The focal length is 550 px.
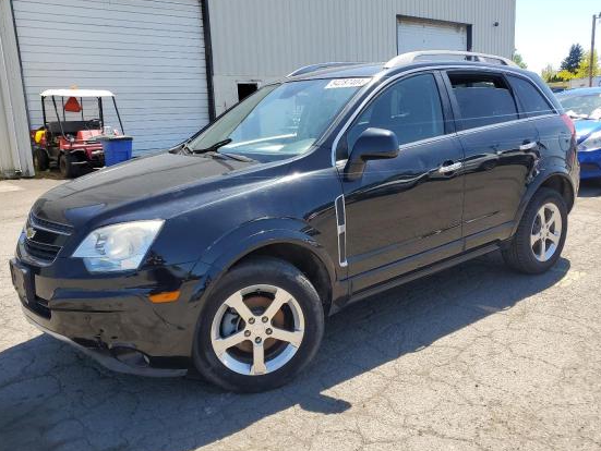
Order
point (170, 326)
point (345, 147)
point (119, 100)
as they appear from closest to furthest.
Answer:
1. point (170, 326)
2. point (345, 147)
3. point (119, 100)

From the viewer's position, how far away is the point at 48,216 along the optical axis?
3016 mm

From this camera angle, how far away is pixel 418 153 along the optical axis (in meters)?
3.69

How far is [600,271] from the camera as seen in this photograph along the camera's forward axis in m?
4.92

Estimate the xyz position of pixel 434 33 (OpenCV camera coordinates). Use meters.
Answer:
(5.49, -7.88, 22.81)

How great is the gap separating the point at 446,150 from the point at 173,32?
12.9 m

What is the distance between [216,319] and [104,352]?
571mm

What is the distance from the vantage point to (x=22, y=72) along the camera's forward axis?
12361mm

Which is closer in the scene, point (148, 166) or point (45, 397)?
point (45, 397)

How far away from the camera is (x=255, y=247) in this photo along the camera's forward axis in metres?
2.86

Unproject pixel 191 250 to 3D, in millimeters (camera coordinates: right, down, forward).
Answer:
(-535, 121, 2694)

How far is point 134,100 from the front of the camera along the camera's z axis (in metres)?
14.7

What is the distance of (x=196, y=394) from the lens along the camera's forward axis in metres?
3.04

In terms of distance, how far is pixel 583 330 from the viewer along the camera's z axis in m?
3.70

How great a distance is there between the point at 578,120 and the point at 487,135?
6082 millimetres

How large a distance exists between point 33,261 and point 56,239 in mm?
205

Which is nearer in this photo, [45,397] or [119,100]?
[45,397]

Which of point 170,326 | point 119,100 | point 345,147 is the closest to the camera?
point 170,326

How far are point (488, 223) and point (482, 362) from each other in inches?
50.5

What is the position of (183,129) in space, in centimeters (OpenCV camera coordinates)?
(-336, -277, 1585)

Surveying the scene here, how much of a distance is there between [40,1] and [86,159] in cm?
389

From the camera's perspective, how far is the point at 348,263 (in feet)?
10.8

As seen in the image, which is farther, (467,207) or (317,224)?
(467,207)
